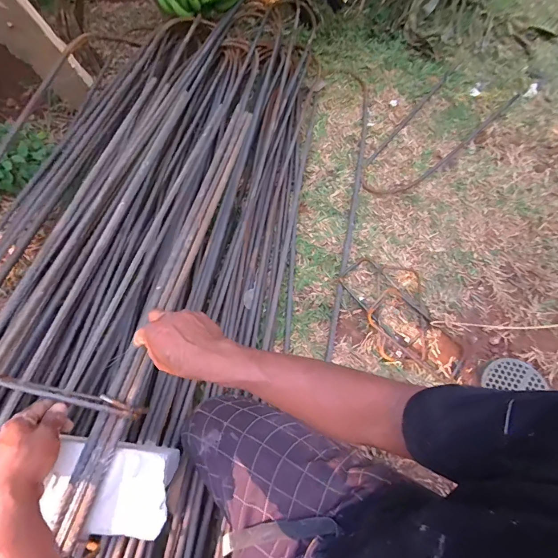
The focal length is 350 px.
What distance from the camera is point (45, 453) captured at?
0.401 metres

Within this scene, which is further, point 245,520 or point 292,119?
point 292,119

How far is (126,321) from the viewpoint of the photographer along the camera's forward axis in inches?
31.95

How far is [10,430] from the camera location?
0.410 meters

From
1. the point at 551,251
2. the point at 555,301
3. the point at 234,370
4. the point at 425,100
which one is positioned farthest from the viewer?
the point at 425,100

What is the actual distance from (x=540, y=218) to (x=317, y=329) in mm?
859

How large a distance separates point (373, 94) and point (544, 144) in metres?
0.676

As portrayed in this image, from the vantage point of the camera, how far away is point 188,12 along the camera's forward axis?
4.218 ft

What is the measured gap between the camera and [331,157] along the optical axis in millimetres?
1249

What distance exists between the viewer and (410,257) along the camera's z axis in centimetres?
103.2

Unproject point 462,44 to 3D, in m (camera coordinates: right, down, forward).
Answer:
(0.966, -1.233, 1.862)

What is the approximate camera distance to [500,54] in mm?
1779

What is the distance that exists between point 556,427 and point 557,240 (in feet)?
3.737

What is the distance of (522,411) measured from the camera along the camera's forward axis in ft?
0.894

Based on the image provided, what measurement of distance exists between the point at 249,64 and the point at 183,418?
1209 millimetres

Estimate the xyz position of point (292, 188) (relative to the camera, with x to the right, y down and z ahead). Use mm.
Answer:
(44, -291, 1139)

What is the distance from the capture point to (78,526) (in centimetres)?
42.7

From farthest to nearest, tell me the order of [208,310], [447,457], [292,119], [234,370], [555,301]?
[292,119], [555,301], [208,310], [234,370], [447,457]

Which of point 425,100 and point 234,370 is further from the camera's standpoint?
point 425,100

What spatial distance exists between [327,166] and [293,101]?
0.319 metres

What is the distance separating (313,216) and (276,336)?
1.365ft

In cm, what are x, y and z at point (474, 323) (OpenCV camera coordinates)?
(51.5, 11.8, 93.4)

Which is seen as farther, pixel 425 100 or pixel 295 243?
pixel 425 100
